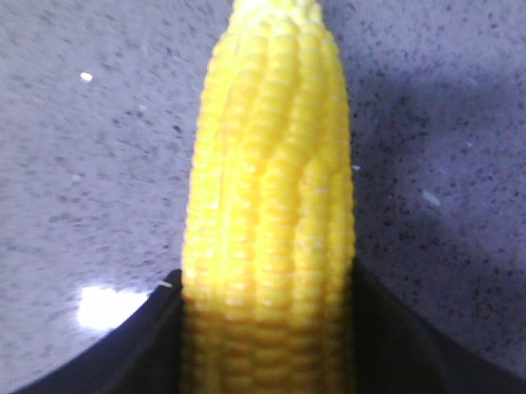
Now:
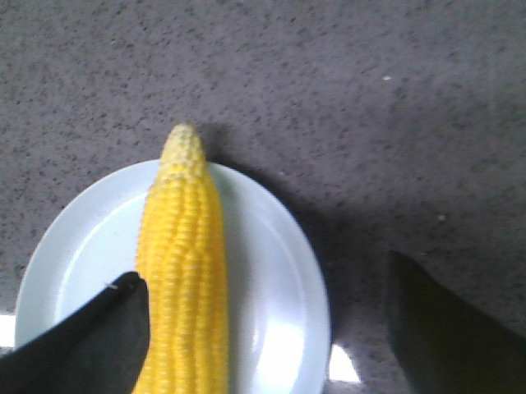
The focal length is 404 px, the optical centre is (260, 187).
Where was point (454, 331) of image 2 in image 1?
on the gripper
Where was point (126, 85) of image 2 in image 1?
out of view
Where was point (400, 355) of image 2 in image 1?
on the gripper
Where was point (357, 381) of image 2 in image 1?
out of view
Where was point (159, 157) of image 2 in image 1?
out of view
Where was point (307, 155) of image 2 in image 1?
out of view
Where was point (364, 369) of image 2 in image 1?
out of view
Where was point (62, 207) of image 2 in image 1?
out of view
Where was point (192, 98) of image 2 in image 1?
out of view
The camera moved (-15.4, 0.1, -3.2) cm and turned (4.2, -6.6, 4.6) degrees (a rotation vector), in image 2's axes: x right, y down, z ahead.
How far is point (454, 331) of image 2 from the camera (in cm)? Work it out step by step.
In image 1: it moves with the camera, so can't triangulate
Depth by eye ~ 8.0 cm
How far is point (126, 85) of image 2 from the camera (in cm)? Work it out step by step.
In image 1: out of view, so can't triangulate
Depth by eye ~ 27.1 cm
